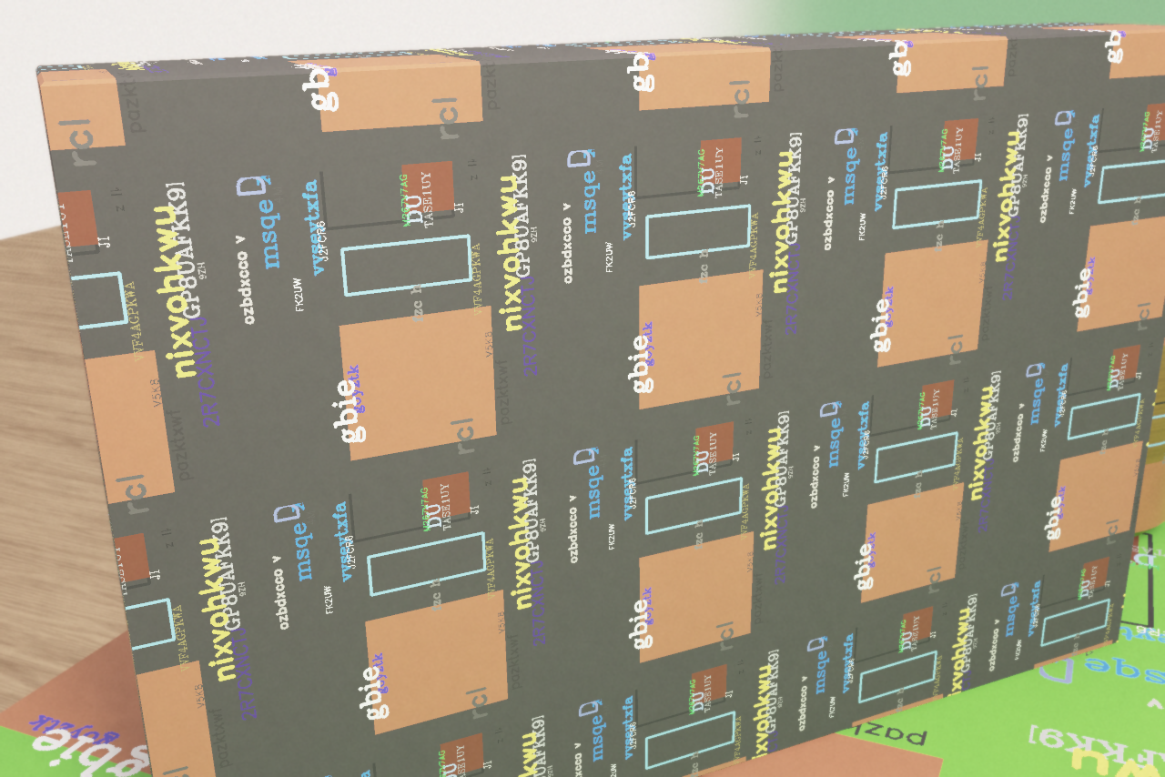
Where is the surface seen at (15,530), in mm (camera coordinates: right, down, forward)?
(-1158, 291, 2410)

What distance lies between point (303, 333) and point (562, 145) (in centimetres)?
7.0

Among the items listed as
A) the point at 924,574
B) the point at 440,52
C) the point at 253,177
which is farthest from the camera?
the point at 924,574

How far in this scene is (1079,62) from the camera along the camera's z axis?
0.32 meters

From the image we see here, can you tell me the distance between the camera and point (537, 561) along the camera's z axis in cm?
29.1

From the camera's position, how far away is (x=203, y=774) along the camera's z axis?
27.0 centimetres

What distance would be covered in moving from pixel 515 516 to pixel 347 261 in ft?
0.25

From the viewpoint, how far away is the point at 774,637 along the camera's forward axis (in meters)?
0.33

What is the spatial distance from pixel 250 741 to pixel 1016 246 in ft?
0.78

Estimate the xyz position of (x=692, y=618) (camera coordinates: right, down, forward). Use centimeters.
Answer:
(2.9, 6.2, 31.7)

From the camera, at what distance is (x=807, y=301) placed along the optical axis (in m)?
0.30

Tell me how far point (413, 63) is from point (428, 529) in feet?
0.34

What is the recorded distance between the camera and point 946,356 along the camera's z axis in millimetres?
328

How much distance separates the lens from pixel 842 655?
34.5 cm

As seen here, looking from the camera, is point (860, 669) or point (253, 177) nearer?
point (253, 177)

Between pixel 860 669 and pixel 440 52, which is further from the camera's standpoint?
pixel 860 669

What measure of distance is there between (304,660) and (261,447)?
54 mm

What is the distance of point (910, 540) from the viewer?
0.34 m

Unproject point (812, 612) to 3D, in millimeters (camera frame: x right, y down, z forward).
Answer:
(65, 64, 335)

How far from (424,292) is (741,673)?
0.483 feet

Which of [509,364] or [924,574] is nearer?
[509,364]

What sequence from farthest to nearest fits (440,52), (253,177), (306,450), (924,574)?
(924,574) → (440,52) → (306,450) → (253,177)

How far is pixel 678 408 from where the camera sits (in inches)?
11.63
